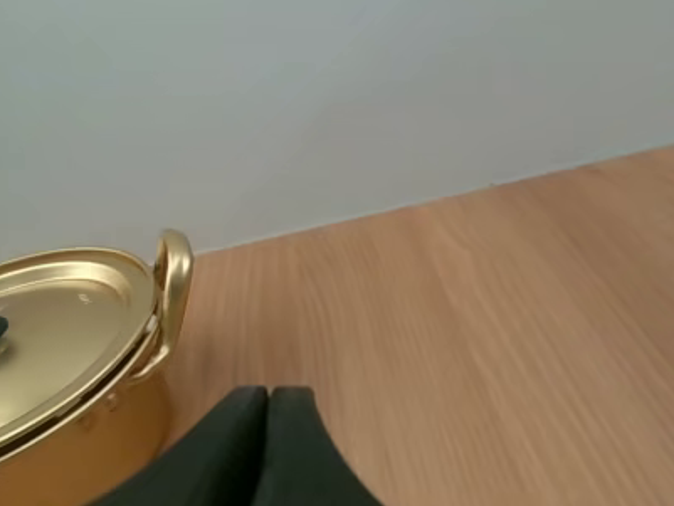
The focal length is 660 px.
Input: quick q: pixel x=126, y=365 farther from cam than pixel x=547, y=216? Return a boolean.
Output: false
Input: I need to know which of pixel x=182, y=368 and pixel x=526, y=414 is farther from the camera.
Output: pixel x=182, y=368
Input: What depth would a depth sensor at the camera report for pixel x=199, y=116?
Output: 45 cm
